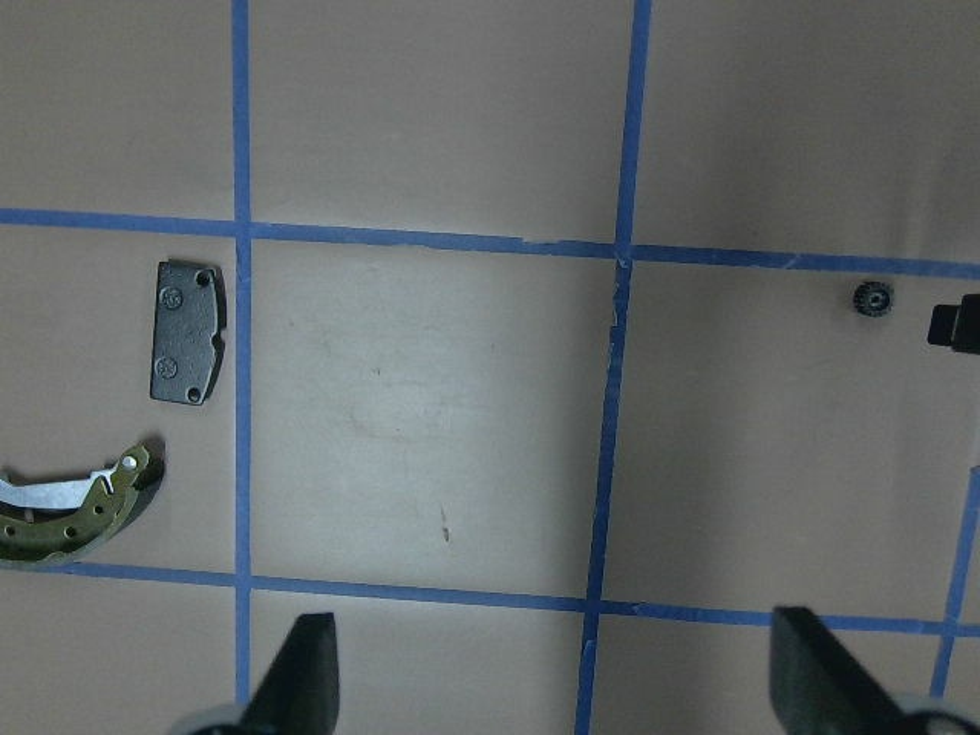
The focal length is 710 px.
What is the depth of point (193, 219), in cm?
44.7
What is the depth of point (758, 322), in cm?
44.6
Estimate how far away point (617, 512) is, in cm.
47.1
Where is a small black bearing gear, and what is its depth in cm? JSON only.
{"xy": [873, 297], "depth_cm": 43.4}
